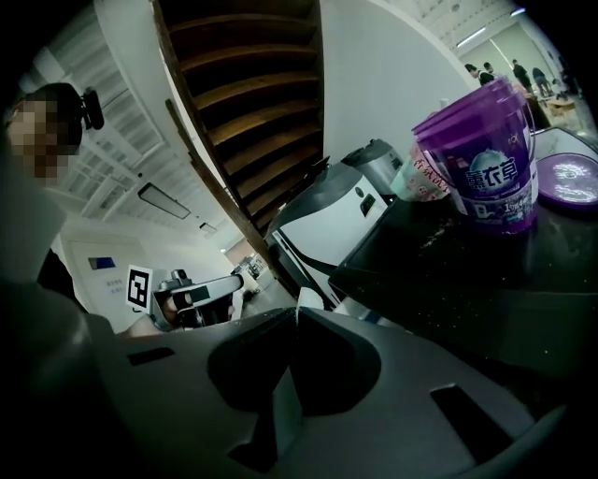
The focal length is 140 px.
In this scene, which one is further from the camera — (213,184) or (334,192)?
(213,184)

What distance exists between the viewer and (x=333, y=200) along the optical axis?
50.7 cm

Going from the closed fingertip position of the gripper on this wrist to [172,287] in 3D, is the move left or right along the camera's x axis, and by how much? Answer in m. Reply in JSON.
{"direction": "left", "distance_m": 0.180}

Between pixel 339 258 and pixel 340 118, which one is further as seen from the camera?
pixel 340 118

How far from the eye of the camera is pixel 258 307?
281.0cm

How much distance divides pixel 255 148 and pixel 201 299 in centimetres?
136.2

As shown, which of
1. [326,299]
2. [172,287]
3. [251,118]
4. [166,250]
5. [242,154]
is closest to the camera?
[172,287]

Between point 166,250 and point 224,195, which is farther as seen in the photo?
point 166,250

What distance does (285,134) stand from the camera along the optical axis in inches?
49.22

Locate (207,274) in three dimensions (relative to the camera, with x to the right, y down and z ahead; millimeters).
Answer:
(-2003, 837, 2820)

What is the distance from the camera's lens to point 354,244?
1.709 feet

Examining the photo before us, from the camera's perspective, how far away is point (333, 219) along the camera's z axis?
1.676 feet

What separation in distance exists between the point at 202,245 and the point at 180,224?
0.940 metres

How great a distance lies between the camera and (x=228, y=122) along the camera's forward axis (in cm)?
85.0

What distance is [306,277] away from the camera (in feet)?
2.547

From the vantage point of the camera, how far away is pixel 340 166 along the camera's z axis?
1.941 ft

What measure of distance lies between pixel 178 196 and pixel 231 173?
1.771 metres

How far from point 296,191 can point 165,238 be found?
112.24 inches

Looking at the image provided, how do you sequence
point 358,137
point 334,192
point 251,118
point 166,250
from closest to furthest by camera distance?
point 334,192, point 251,118, point 358,137, point 166,250

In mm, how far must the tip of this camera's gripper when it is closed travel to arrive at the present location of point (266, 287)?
3838

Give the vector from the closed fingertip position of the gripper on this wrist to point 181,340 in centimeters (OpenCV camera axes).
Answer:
(-4.4, -0.8, -6.3)

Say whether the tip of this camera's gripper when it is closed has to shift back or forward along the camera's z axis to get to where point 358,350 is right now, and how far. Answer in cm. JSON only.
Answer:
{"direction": "back", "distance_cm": 5.7}

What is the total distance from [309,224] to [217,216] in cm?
433.3

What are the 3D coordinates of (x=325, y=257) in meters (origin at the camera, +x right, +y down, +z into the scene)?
(0.123, 0.086, 0.586)

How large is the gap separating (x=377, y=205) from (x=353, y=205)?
17.7 centimetres

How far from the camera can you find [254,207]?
1.547m

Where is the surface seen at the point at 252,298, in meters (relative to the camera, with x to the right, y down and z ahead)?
(-1.203, 1.683, 3.588)
